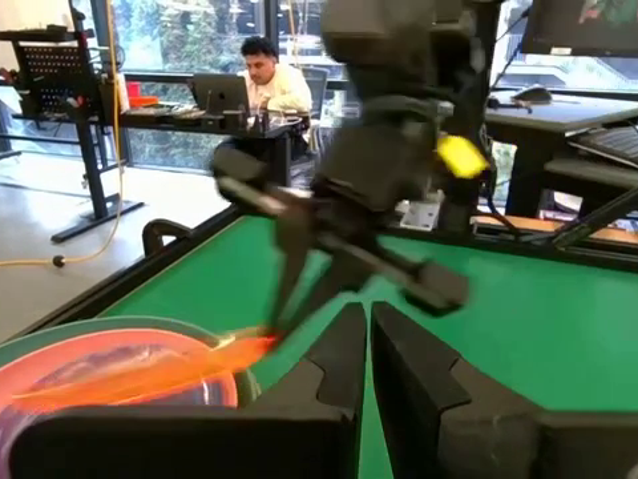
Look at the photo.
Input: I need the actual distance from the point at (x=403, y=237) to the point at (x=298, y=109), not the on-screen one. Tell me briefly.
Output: Straight line: 2.00 m.
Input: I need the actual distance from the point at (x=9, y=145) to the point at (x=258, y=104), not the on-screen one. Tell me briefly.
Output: Straight line: 3.53 m.
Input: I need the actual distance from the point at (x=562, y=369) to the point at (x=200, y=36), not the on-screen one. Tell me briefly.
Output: Straight line: 3.71 m.
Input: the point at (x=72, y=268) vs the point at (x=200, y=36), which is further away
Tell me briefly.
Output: The point at (x=200, y=36) is the farther one.
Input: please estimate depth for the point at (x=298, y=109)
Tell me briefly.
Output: Roughly 2.53 m from the viewpoint.
